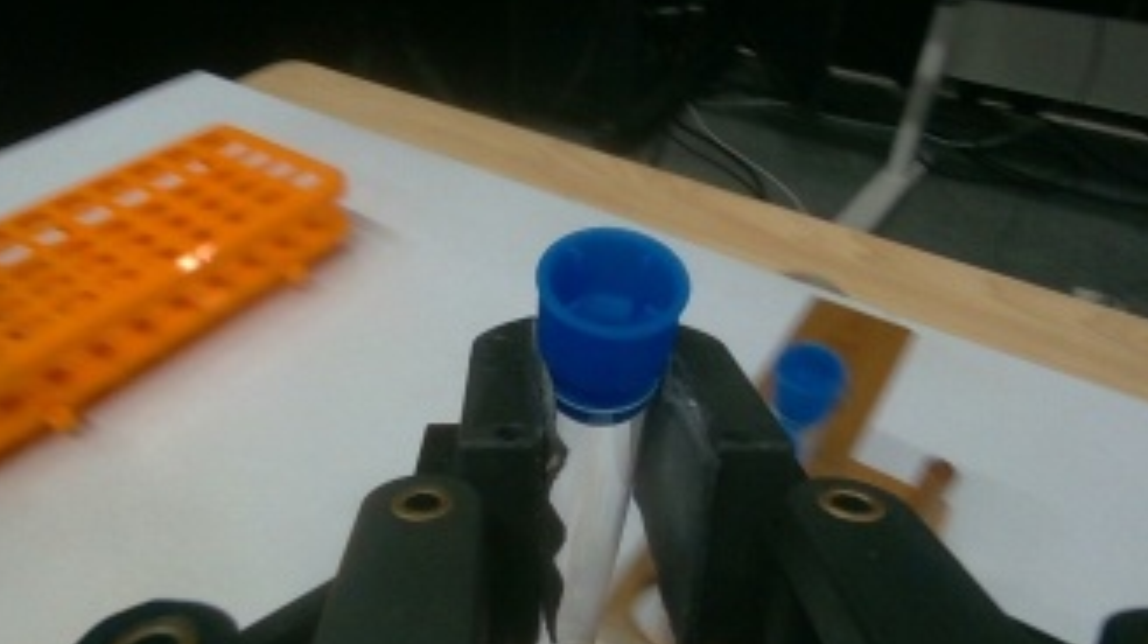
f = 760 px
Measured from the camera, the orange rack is 0.35 m away.
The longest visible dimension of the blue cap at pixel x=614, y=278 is 0.02 m.
